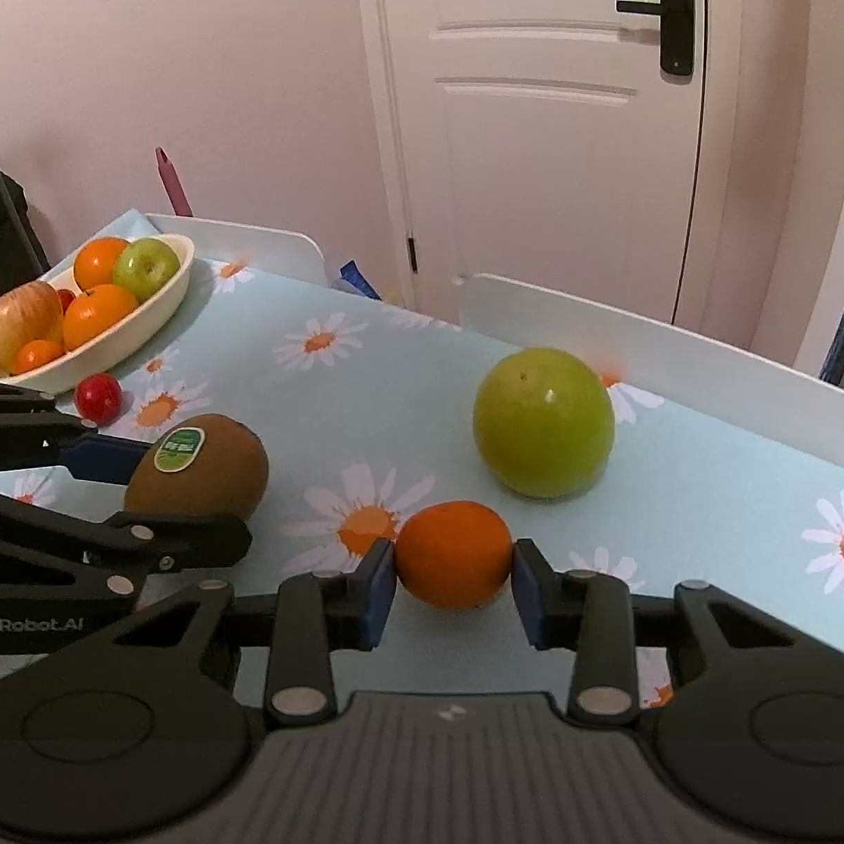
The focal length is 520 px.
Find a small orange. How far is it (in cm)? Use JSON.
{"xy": [454, 552], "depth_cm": 12.9}
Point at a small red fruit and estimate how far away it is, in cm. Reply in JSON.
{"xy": [99, 396], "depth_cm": 24.3}
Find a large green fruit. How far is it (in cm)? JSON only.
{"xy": [544, 424], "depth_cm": 17.0}
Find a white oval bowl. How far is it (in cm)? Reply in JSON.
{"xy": [161, 306], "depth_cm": 29.5}
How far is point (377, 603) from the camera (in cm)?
10.5
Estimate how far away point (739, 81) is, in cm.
67.1
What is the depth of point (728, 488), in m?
0.19
